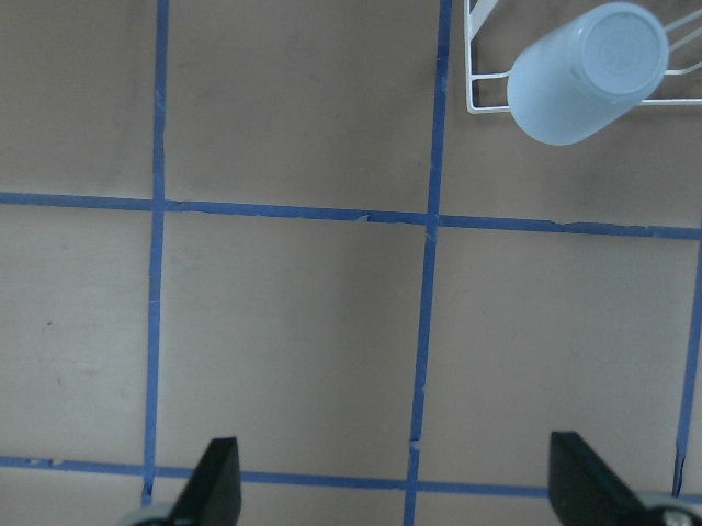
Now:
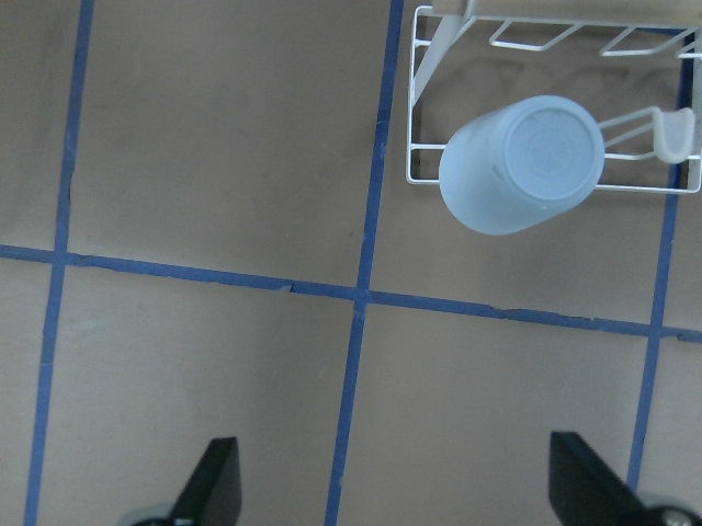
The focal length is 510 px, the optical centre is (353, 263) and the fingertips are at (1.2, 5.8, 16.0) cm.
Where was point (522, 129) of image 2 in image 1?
[595, 33]
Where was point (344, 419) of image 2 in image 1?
[423, 332]
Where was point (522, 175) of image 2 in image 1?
[596, 74]
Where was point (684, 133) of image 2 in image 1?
out of view
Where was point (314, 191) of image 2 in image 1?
[383, 127]
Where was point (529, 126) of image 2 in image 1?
[601, 30]
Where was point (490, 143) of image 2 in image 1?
[566, 48]
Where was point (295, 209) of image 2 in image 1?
[367, 145]
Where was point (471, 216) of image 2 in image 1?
[542, 125]
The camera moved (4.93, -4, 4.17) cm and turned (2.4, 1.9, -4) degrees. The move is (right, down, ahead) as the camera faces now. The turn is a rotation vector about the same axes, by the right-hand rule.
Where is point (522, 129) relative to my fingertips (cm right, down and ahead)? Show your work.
Match in image 1: (595, 33)
Lens distortion: small
With the camera's turn undone = (595, 33) rotated by (-2.4, -1.9, 4) degrees = (585, 78)
Parallax in x = 585 − 522 = 63 px
Pixels from centre = 585 − 353 = 232 px
Depth = (focal length × move right − pixels from centre × move ahead) / parallax = (510 × 4.93 − 232 × 4.17) / 63 = (2514.3 − 967.44) / 63 = 1546.86 / 63 = 24.6 cm
Right of the camera = (x − centre x) × depth / focal length = (522 − 353) × 24.6 / 510 = 8.2 cm
Down from the camera = (y − centre y) × depth / focal length = (129 − 263) × 24.6 / 510 = -6.5 cm
Offset = (right, down, depth) − fingertips = (8.2, -6.5, 24.6) − (1.2, 5.8, 16.0) = (7.0, -12.3, 8.6) cm
Between the fingers? no
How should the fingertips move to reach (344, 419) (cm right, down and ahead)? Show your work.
Match in image 1: (423, 332)
Lens distortion: small
With the camera's turn undone = (423, 332) rotated by (-2.4, -1.9, 4) degrees = (401, 358)
Parallax in y = 358 − 419 = -61 px
Pixels from centre = 358 − 263 = 95 px
Depth = (focal length × move down − pixels from centre × move ahead) / parallax = (510 × (-4) − 95 × 4.17) / (-61) = (-2040 − 396.15) / (-61) = -2436.15 / (-61) = 39.9 cm
Right of the camera = (x − centre x) × depth / focal length = (344 − 353) × 39.9 / 510 = -0.7 cm
Down from the camera = (y − centre y) × depth / focal length = (419 − 263) × 39.9 / 510 = 12.2 cm
Offset = (right, down, depth) − fingertips = (-0.7, 12.2, 39.9) − (1.2, 5.8, 16.0) = (-1.9, 6.4, 23.9) cm
Between the fingers? no
